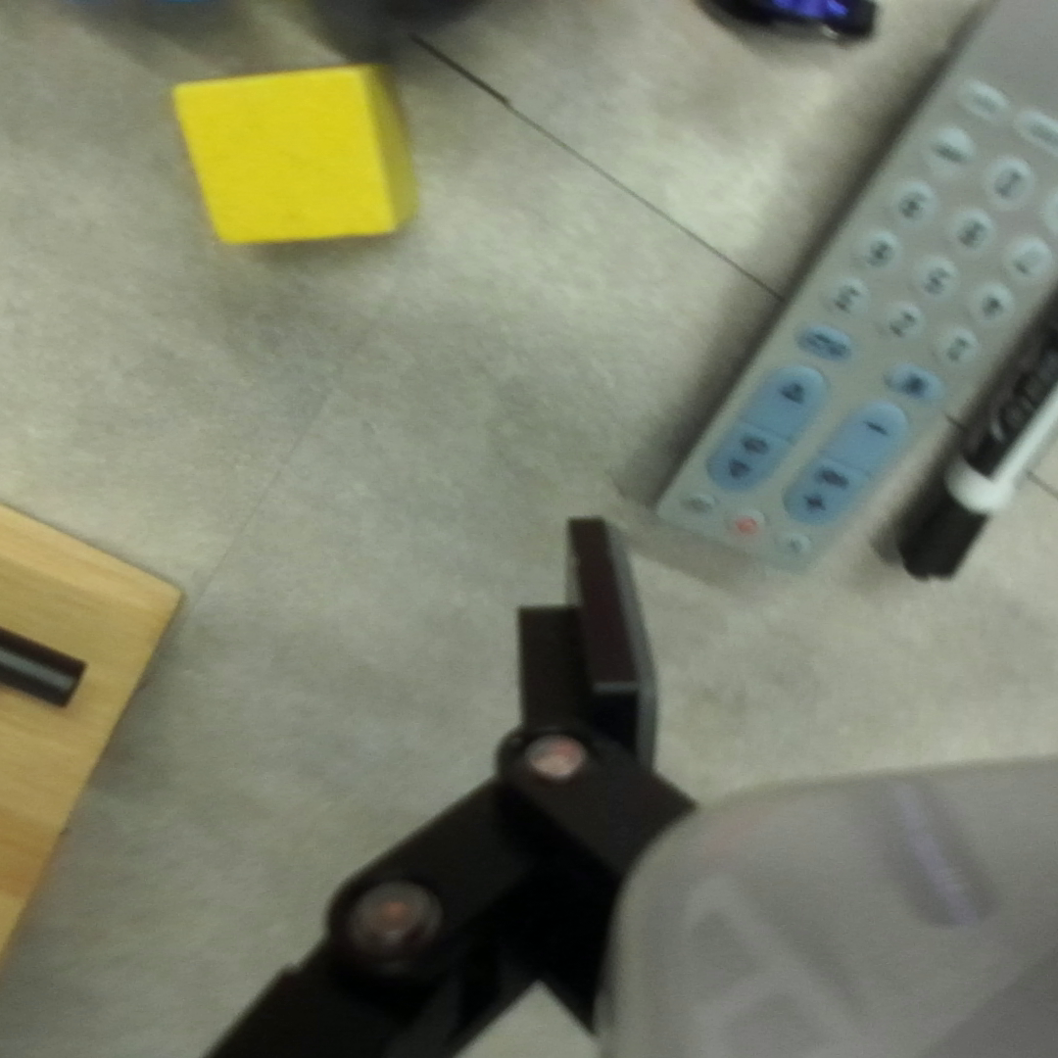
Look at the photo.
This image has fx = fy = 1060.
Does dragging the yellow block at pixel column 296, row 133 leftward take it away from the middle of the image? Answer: yes
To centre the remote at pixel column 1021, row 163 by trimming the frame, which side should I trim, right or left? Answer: left
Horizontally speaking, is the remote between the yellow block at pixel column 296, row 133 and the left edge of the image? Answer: no
